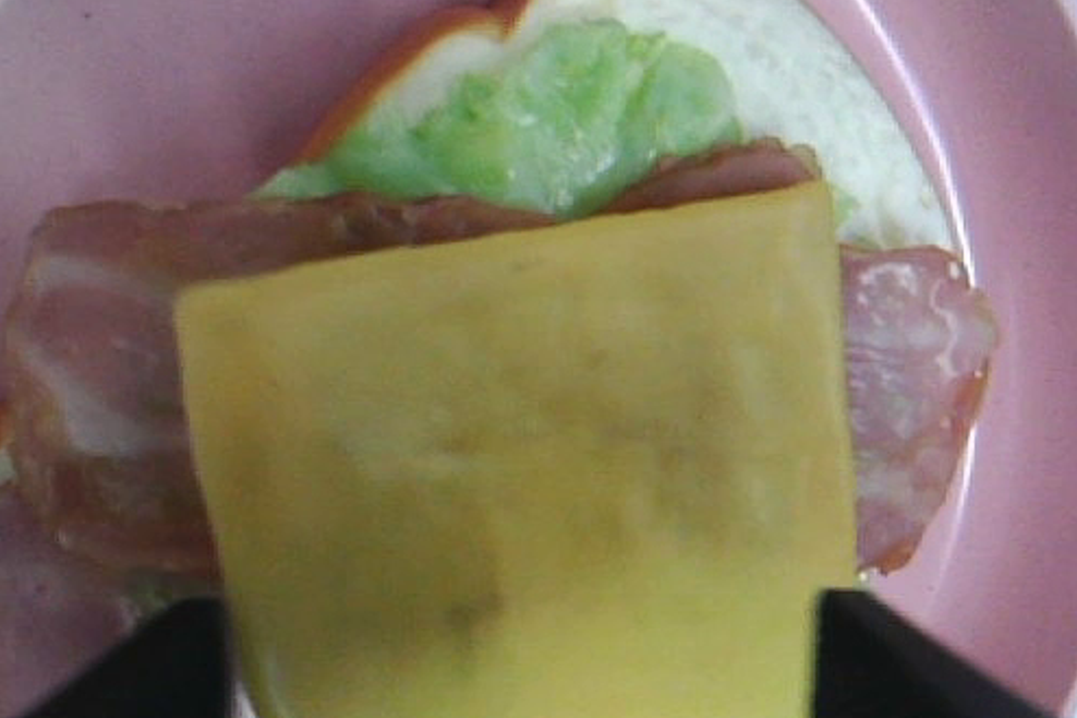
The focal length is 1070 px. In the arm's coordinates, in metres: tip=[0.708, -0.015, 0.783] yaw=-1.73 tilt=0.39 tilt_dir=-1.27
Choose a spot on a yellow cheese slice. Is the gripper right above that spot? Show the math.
Yellow cheese slice: at (522, 546)
Going straight down, the gripper lands at: (491, 643)
Error right in the image ≈ 0.004 m
Error up in the image ≈ 0.012 m
Image right, in the arm's axes = (cos(yaw), sin(yaw)) = (cos(-1.73), sin(-1.73)) = (-0.159, -0.987)
Image up, in the arm's axes = (-sin(yaw), cos(yaw)) = (0.987, -0.159)
Move = error right × image right + error up × image up = 0.004 × (-0.159, -0.987) + 0.012 × (0.987, -0.159) = (0.011, -0.006) m
Target = tip + move = (0.708, -0.015) + (0.011, -0.006) = (0.719, -0.021) m
Length of the move = √(0.011² + (-0.006)²) = 0.013 m
Lined up (within 0.02 m)? 0.013 < 0.02, so yes
